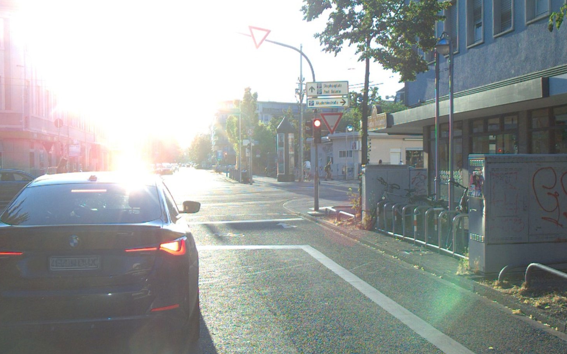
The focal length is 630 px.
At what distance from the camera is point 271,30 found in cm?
2158

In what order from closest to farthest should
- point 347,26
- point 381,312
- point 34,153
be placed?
point 381,312
point 347,26
point 34,153

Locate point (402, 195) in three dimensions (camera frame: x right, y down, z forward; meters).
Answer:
(2.89, 0.43, 15.22)

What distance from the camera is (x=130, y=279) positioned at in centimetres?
458

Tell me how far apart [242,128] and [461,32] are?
132ft

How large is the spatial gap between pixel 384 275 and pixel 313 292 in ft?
5.73

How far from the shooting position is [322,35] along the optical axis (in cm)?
1606

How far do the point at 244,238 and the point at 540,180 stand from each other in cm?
670

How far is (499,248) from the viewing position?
28.9 ft

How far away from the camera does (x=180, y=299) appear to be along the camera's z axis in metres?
4.71

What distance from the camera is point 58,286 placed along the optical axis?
4.54 metres

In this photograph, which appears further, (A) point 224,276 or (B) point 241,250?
(B) point 241,250

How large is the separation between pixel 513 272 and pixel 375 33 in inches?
361

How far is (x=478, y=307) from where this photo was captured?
7106mm

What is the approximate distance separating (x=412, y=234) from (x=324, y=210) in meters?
8.09

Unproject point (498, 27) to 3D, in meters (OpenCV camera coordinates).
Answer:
(6.37, -4.24, 18.43)

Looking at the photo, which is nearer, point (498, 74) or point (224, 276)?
point (224, 276)

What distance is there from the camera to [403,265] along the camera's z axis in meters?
10.1

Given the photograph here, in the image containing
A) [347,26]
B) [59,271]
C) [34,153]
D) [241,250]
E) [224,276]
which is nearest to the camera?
[59,271]

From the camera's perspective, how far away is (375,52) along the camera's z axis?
16.0 metres

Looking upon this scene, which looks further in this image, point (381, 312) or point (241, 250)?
point (241, 250)

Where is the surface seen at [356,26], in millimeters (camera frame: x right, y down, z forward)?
(1807, -3578, 15571)

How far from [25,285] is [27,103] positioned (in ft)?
129
